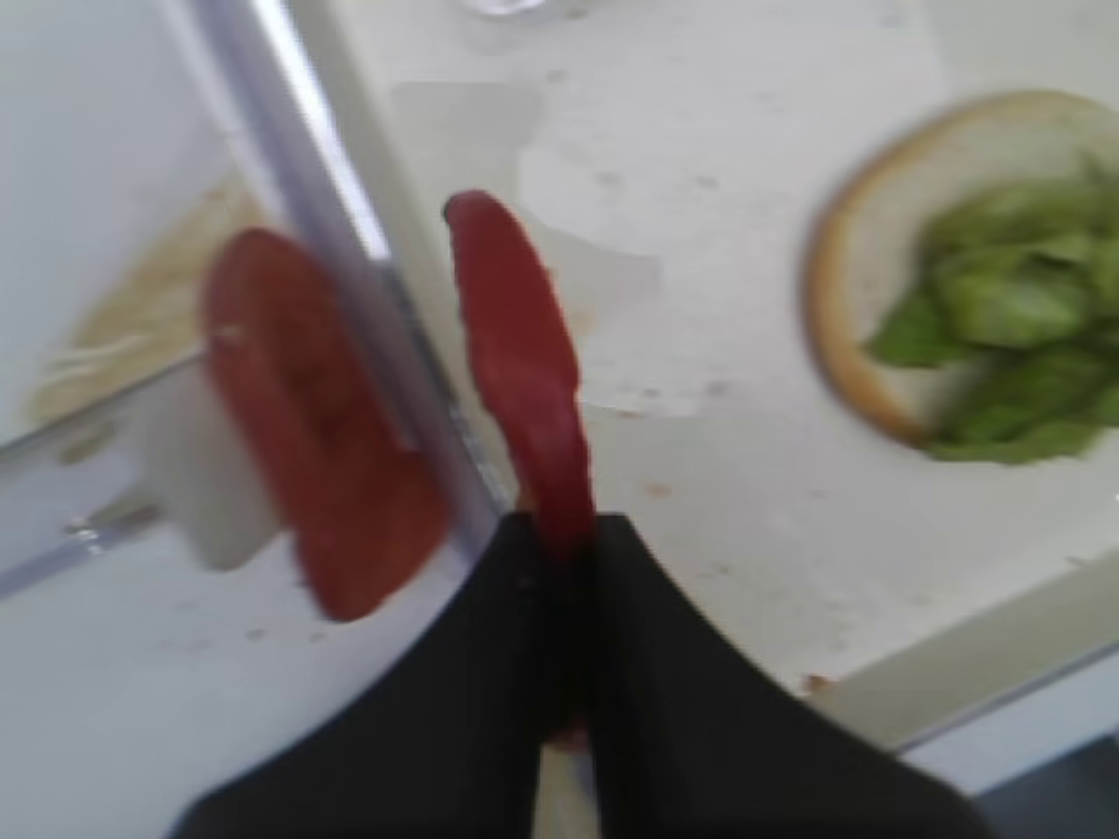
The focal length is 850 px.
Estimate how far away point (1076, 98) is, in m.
0.20
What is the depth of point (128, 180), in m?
0.20
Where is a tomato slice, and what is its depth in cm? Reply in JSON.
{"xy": [362, 506], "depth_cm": 17.9}
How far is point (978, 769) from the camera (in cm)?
27.6
